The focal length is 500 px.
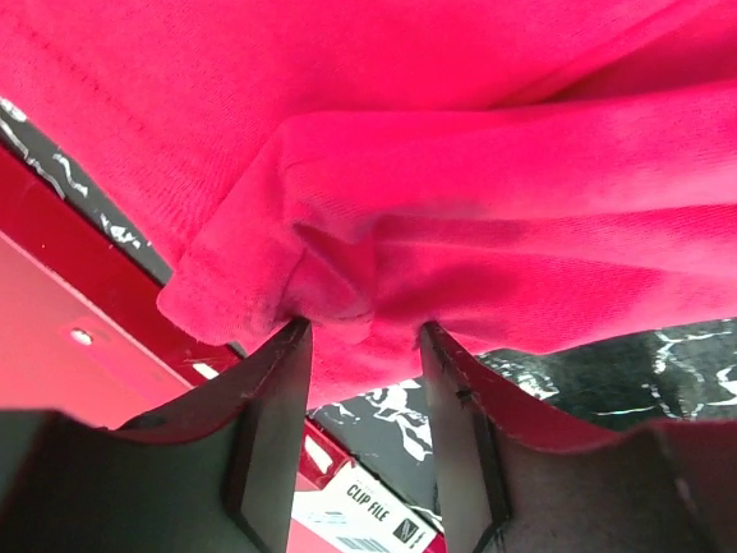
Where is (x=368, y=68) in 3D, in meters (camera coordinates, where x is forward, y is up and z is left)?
(0.101, 0.043, 0.000)

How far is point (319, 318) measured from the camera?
0.135m

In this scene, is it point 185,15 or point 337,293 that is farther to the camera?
point 337,293

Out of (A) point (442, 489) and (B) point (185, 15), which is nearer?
(B) point (185, 15)

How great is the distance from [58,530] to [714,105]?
0.098 meters

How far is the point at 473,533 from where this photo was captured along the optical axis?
8.8 centimetres

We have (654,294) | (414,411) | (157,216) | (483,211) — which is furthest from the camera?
(414,411)

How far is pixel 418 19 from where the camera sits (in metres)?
0.093

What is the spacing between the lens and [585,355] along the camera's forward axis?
0.486 ft

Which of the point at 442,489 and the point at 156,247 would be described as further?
the point at 156,247

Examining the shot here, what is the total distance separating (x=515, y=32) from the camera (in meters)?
0.089

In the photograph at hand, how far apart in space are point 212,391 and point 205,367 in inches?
3.81

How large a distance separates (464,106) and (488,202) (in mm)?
24

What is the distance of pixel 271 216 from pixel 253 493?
0.058 m

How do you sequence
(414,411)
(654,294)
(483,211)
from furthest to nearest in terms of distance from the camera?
(414,411) → (654,294) → (483,211)

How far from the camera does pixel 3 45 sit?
4.47 inches

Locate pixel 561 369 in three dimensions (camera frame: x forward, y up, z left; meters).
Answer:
(0.154, -0.029, -0.060)

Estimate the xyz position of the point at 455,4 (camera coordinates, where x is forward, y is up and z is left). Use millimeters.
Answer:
(89, 50, -16)

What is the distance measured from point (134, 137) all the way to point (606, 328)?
0.407ft

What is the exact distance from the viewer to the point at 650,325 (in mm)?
119

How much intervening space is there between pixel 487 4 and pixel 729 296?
0.278 feet

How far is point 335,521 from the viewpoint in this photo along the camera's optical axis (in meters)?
0.234

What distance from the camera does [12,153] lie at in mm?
145
